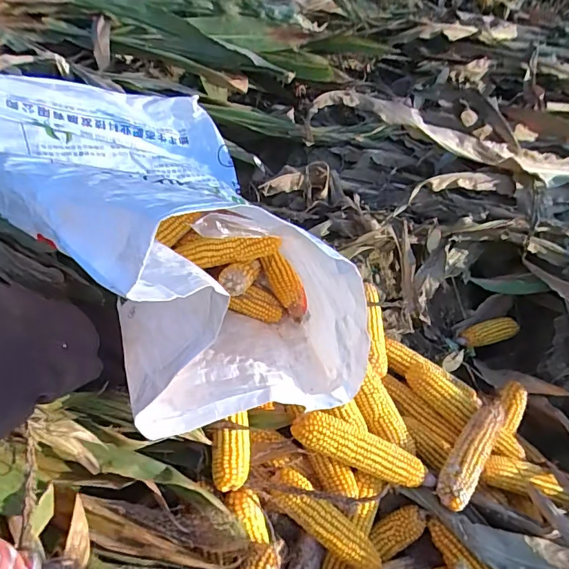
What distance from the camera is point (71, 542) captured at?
521 millimetres

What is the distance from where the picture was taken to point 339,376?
672 millimetres

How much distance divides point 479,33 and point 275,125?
0.953 metres

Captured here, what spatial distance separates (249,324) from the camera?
783 mm

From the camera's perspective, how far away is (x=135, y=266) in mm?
377

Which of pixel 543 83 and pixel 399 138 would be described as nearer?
pixel 399 138

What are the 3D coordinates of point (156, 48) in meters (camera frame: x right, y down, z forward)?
(-0.358, -0.658, 1.277)

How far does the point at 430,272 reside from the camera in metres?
0.908

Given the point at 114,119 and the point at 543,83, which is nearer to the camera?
the point at 114,119

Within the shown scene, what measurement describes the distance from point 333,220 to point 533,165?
48.0 centimetres

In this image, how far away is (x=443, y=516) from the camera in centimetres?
65.2

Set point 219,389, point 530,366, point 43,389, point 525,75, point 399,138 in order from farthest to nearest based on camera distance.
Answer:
1. point 525,75
2. point 399,138
3. point 530,366
4. point 219,389
5. point 43,389

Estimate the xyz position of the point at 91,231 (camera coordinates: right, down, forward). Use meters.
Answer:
(-0.179, -0.049, 0.427)

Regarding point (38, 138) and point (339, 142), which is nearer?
point (38, 138)

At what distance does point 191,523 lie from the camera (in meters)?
0.572

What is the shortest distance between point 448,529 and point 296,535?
0.215 meters

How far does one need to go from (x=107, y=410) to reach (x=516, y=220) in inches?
34.30

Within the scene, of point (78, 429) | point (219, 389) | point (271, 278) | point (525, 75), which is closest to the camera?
point (78, 429)

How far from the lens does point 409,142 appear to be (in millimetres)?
1157

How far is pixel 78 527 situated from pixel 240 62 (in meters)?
1.197

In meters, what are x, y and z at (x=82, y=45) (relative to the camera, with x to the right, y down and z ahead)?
(-0.540, -0.640, 1.224)

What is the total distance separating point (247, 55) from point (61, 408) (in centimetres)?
109.9

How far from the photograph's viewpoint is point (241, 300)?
0.780m
